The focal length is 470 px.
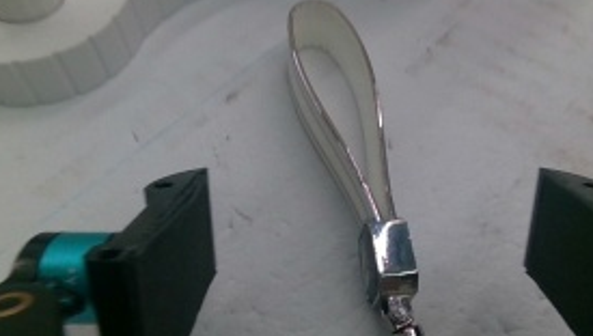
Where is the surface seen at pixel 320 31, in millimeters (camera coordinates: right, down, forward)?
(8, -42, 148)

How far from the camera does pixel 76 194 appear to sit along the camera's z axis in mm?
124

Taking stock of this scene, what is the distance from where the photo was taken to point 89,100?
14.2 centimetres

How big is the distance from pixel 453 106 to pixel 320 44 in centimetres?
4.7

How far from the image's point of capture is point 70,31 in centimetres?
13.9

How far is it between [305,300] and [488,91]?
0.091m

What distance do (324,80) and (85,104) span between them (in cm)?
7.1

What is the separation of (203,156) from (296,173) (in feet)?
0.086

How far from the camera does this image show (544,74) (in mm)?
153

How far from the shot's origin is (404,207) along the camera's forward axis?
12.3 cm

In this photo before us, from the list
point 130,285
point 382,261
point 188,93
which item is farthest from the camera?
point 188,93

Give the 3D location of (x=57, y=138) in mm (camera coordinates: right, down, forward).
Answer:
(-66, -8, 134)

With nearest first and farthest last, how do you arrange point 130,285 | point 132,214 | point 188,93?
point 130,285 → point 132,214 → point 188,93

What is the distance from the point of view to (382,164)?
0.407 ft

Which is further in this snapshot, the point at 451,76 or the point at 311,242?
the point at 451,76

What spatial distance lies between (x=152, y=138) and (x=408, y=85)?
0.079m

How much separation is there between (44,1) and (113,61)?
0.023m

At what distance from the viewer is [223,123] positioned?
13.8 cm

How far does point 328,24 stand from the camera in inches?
5.65

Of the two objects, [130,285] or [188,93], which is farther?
[188,93]

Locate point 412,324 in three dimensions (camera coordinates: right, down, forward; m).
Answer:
(0.025, 0.034, 0.099)

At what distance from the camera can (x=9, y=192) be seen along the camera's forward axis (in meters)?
0.125

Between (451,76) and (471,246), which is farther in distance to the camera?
(451,76)
